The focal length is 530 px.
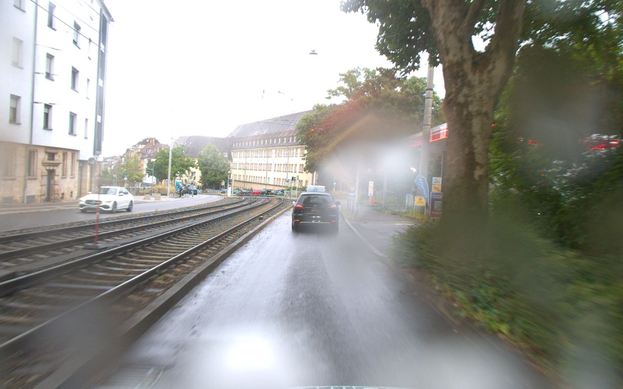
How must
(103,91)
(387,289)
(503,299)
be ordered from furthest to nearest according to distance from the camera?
1. (103,91)
2. (387,289)
3. (503,299)

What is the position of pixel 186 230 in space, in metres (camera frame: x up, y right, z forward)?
(-1.14, -4.23, 17.88)

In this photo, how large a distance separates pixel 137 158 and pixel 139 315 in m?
77.4

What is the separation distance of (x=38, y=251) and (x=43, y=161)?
25.2m

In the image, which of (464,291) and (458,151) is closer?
(464,291)

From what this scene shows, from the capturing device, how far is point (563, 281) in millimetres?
4904

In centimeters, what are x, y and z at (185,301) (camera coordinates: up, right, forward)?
(-138, -170, 714)

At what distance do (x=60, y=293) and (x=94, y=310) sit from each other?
68.6 inches

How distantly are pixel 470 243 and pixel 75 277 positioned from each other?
6.36m

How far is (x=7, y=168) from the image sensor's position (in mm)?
30409

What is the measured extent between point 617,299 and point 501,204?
13.8 m

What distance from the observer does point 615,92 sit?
1445 centimetres

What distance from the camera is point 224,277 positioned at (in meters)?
9.19

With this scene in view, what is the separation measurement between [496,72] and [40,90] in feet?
102

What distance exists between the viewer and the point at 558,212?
13.6 metres

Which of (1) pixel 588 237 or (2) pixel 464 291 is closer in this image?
(2) pixel 464 291

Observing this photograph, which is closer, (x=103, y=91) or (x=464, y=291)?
(x=464, y=291)

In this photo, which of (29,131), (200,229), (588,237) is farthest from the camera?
(29,131)

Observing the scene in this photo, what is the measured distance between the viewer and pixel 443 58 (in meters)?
9.26

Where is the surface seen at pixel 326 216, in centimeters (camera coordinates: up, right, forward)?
(-75, 53, 1923)

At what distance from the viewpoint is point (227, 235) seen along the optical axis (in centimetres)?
1726

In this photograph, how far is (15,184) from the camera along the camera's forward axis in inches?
1208

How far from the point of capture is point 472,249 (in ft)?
24.1
